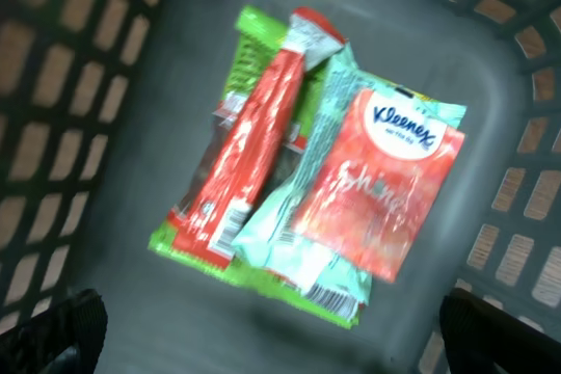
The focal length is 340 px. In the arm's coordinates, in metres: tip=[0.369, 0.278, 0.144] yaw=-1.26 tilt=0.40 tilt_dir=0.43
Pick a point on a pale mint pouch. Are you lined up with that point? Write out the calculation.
Pale mint pouch: at (275, 249)
Where the gripper would land: (280, 243)
Gap right in the picture: about -0.002 m
Gap up in the picture: about -0.004 m
Picture right, in the arm's axes = (cos(yaw), sin(yaw)) = (cos(-1.26), sin(-1.26)) = (0.306, -0.952)
Picture up, in the arm's axes = (-sin(yaw), cos(yaw)) = (0.952, 0.306)
Move = gap right * picture right + gap up * picture up = -0.002 * (0.306, -0.952) + (-0.004) * (0.952, 0.306) = (-0.004, 0.001) m
Goal = tip + move = (0.369, 0.278) + (-0.004, 0.001) = (0.365, 0.279) m
Distance to move = sqrt((-0.004)^2 + 0.001^2) = 0.004 m
Lined up (within 0.02 m)? 0.004 < 0.02, so yes
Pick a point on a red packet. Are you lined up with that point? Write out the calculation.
Red packet: at (363, 212)
Where the gripper would land: (280, 243)
Gap right in the picture: about 0.036 m
Gap up in the picture: about 0.021 m
Picture right, in the arm's axes = (cos(yaw), sin(yaw)) = (cos(-1.26), sin(-1.26)) = (0.306, -0.952)
Picture up, in the arm's axes = (-sin(yaw), cos(yaw)) = (0.952, 0.306)
Move = gap right * picture right + gap up * picture up = 0.036 * (0.306, -0.952) + 0.021 * (0.952, 0.306) = (0.031, -0.028) m
Goal = tip + move = (0.369, 0.278) + (0.031, -0.028) = (0.400, 0.250) m
Distance to move = sqrt(0.031^2 + (-0.028)^2) = 0.042 m
Lined up (within 0.02 m)? 0.042 >= 0.02, so no
